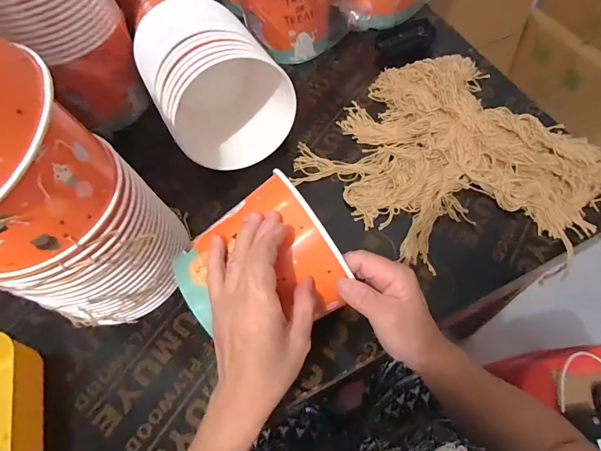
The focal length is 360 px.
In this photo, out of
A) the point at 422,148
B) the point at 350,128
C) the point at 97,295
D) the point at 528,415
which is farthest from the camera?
the point at 350,128

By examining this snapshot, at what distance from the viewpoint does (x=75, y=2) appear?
0.49 meters

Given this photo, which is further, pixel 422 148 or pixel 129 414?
pixel 422 148

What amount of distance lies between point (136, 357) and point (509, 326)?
1082mm

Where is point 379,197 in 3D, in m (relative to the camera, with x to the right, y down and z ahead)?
(0.111, -0.038, 0.493)

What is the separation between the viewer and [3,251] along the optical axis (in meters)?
0.32

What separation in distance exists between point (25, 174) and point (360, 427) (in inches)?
21.29

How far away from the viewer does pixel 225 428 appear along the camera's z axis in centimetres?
29.6

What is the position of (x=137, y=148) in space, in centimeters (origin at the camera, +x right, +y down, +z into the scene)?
(-27.7, -13.1, 67.4)

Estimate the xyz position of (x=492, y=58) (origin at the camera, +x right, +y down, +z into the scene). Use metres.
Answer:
(0.755, -0.653, 1.370)

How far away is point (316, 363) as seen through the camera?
0.41 meters

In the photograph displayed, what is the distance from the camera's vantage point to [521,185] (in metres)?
0.46

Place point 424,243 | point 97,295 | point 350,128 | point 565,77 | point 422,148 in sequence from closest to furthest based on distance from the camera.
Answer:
1. point 97,295
2. point 424,243
3. point 422,148
4. point 350,128
5. point 565,77

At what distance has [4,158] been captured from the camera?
0.891 feet

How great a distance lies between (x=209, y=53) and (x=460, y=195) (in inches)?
14.37

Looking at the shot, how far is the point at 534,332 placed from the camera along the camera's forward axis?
3.431 feet

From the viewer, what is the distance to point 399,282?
0.32m

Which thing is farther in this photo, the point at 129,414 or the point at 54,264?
the point at 129,414

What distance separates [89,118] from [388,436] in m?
0.68

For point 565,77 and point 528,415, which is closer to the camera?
point 528,415

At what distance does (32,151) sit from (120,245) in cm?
11.9

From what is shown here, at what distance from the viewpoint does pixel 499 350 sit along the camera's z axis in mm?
1100

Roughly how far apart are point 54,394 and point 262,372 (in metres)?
0.32
